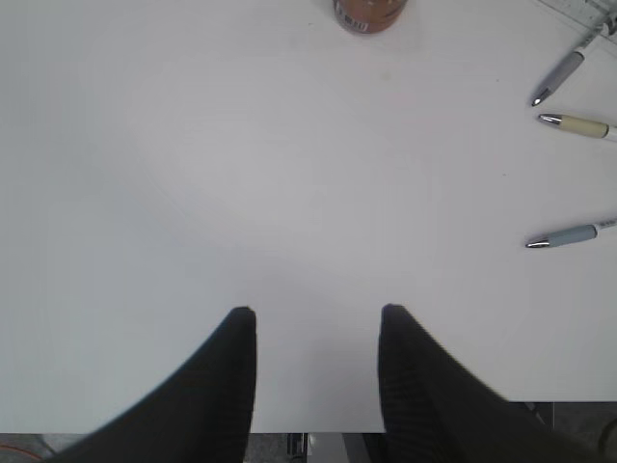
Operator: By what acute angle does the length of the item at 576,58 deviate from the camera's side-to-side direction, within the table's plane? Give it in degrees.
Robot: 47
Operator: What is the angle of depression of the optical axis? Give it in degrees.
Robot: 87
